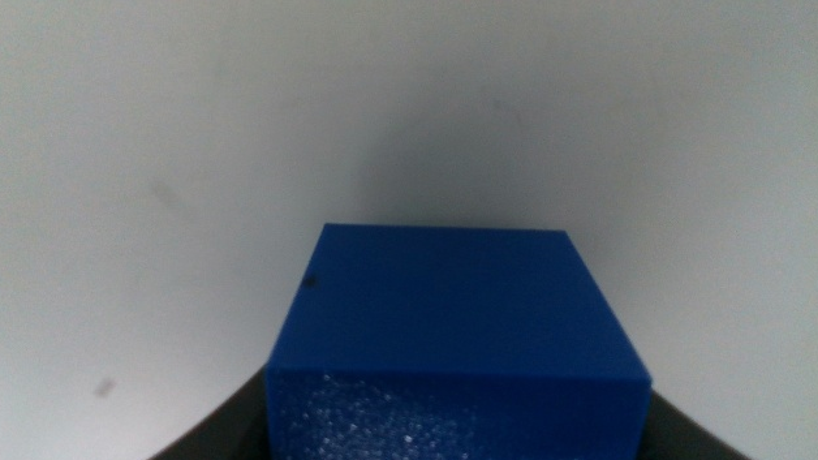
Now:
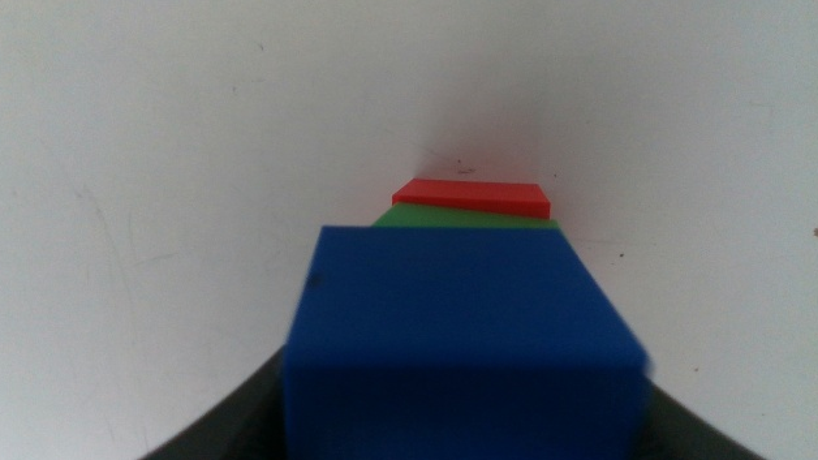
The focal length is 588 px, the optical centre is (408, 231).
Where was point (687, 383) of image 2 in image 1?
out of view
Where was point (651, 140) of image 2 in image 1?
out of view
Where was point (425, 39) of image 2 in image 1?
out of view
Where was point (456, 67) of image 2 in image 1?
out of view
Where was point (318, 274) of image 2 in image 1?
on the gripper
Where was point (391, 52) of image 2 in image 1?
out of view
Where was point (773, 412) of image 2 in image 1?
out of view
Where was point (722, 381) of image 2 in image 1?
out of view
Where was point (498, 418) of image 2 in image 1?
moved
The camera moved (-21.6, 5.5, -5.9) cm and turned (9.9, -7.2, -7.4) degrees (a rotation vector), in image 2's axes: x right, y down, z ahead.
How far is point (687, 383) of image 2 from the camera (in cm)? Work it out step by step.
Same point in image 1: out of view, so can't triangulate
Depth by eye ≈ 24.8 cm
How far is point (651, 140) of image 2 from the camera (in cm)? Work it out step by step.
Same point in image 1: out of view, so can't triangulate
Depth by eye ≈ 22.7 cm
